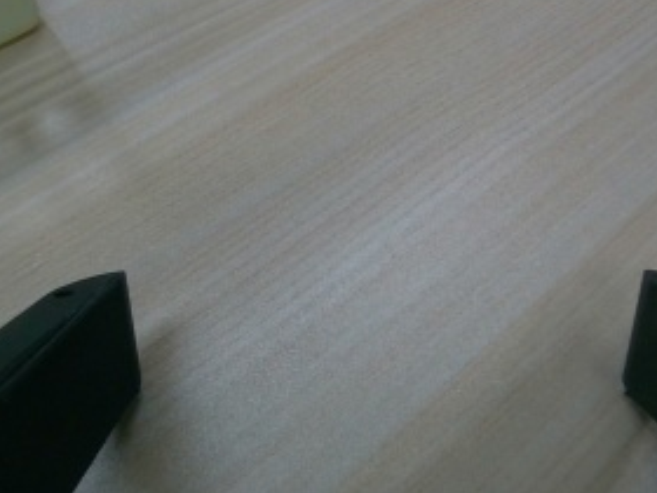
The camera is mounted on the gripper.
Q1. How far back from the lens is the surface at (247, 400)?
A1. 3.9 in

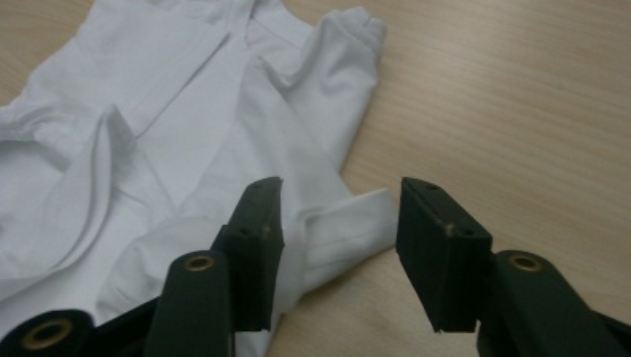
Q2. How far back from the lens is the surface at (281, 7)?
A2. 9.8 in

